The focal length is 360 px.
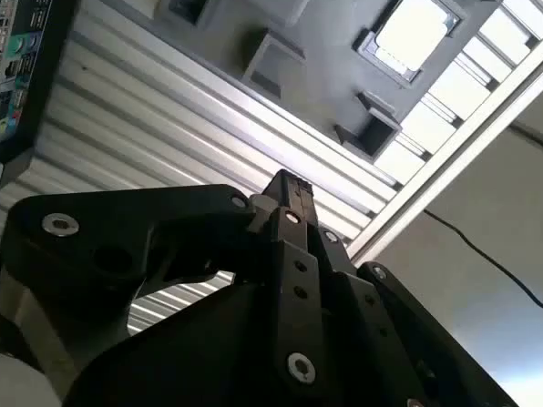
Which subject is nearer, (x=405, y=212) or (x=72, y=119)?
(x=72, y=119)

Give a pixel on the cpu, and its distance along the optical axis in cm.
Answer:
(414,34), 26.5 cm

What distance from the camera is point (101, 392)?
52mm

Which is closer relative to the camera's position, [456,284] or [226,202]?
[226,202]

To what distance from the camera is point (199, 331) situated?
0.070 meters

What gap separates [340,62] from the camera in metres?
0.289

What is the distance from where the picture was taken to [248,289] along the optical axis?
0.087 meters

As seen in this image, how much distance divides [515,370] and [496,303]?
23.05 inches

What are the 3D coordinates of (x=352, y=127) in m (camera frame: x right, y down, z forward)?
(0.072, -0.068, 0.318)

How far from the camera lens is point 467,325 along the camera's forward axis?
1.708 metres

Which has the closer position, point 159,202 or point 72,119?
point 159,202

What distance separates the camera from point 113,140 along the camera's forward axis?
331 millimetres

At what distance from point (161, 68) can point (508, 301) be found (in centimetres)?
186.8

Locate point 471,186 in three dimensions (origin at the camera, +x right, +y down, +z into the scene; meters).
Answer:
(0.732, -0.063, 1.300)

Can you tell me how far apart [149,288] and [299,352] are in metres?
0.045

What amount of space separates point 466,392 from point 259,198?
85mm

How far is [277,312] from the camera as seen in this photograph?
7.3 centimetres

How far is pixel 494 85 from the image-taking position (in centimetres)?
30.5
